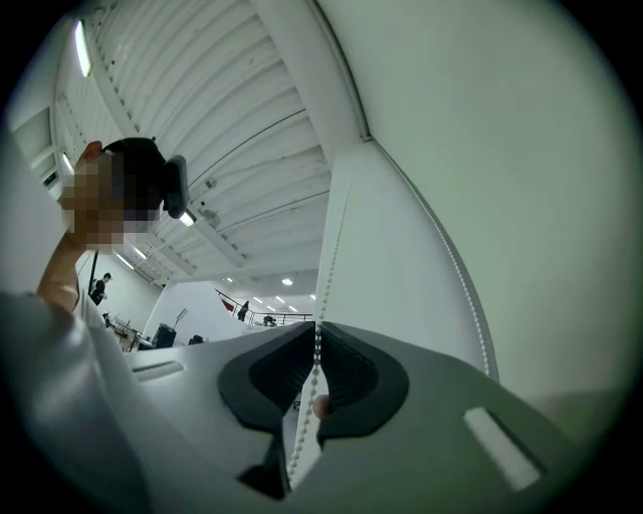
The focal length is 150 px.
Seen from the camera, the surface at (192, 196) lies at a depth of 1444 mm.
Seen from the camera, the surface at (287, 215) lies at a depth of 1566 mm.
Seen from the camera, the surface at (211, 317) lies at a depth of 3650 mm.
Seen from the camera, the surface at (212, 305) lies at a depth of 3770 mm.
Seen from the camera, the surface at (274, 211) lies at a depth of 1544 mm.
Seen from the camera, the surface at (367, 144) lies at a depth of 703 mm.
